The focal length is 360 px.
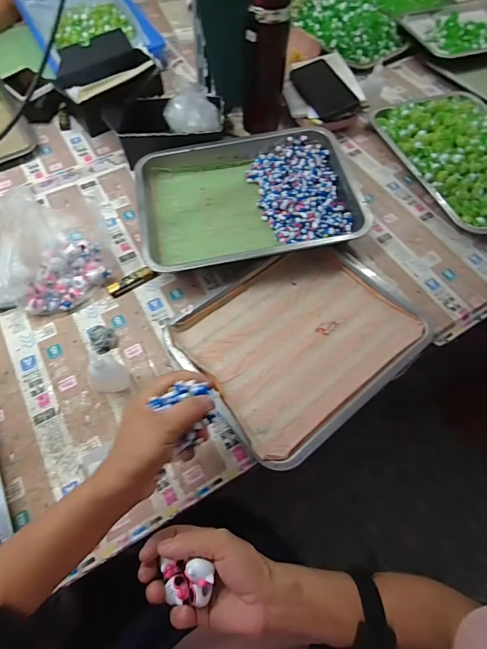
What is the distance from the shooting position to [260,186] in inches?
24.31

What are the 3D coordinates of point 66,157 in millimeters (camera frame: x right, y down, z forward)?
(-334, -316, 679)

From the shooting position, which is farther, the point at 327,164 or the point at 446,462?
the point at 446,462

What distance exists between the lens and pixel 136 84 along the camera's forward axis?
2.118 feet

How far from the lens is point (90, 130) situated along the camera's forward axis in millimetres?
695

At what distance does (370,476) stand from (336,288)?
0.814 meters

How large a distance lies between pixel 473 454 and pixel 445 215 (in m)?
0.764

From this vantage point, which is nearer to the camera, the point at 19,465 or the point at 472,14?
the point at 19,465

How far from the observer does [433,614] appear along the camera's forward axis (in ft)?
1.069

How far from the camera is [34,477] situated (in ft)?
1.410

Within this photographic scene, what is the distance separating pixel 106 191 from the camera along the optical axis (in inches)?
25.37

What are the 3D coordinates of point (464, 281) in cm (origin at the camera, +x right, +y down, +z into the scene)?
(33.1, -6.4, 54.0)

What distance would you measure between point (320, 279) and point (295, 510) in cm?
84.4

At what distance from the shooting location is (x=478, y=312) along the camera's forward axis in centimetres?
51.7

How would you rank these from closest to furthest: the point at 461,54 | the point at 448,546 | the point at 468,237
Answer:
the point at 468,237 < the point at 461,54 < the point at 448,546

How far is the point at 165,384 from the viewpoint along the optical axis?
0.362 meters

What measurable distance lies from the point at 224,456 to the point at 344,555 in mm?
875

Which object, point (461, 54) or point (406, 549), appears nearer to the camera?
point (461, 54)

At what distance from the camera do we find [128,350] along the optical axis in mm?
509

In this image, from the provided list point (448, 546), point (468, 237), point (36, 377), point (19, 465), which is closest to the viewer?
point (19, 465)

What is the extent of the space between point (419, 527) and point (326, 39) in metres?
1.305

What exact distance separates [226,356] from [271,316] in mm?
91

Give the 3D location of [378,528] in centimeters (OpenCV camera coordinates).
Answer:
(40.5, 61.3, 108.0)
